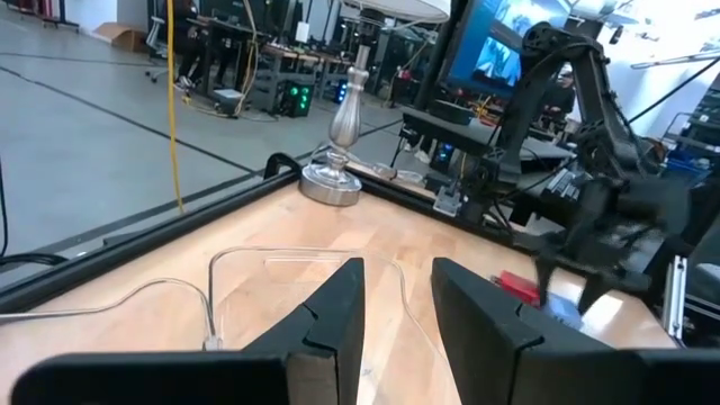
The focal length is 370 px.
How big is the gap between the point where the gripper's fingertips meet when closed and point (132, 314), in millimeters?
333

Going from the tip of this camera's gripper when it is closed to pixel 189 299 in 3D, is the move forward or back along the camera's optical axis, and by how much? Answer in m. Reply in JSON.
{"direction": "forward", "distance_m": 0.267}

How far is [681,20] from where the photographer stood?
13.979 feet

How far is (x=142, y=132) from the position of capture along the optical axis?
296.2 cm

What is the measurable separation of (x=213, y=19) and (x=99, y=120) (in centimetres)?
173.2

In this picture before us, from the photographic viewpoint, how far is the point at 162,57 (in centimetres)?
502.3

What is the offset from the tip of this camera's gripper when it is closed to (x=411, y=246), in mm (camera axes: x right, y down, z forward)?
(73, 51, 521)

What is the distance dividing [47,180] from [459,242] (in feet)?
7.52

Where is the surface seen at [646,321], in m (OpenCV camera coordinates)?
(0.488, 0.198, 0.622)

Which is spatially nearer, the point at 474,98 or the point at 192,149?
the point at 474,98

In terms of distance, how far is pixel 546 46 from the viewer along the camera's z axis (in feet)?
2.03

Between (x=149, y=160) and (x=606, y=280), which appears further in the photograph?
(x=149, y=160)

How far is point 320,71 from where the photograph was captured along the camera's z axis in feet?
18.44

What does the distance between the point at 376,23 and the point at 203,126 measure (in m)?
3.35

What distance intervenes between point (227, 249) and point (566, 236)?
0.48 m

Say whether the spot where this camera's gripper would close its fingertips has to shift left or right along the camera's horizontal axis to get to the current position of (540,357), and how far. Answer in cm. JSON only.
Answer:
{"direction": "right", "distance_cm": 1.6}

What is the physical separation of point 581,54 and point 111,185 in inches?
93.31

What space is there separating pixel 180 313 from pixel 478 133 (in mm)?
1070

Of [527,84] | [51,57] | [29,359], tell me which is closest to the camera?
[29,359]

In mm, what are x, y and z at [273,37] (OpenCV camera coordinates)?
(-1122, -2128, 4575)

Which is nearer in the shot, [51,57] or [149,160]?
[149,160]

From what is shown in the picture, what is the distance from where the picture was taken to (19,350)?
0.28m

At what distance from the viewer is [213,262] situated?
0.44 meters

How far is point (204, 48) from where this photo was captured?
4194 mm

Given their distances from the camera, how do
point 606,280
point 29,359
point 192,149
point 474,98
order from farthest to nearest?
point 192,149
point 474,98
point 606,280
point 29,359

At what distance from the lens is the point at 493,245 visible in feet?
2.41

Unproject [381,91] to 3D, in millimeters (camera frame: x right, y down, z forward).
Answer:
(322, -1945, 6176)
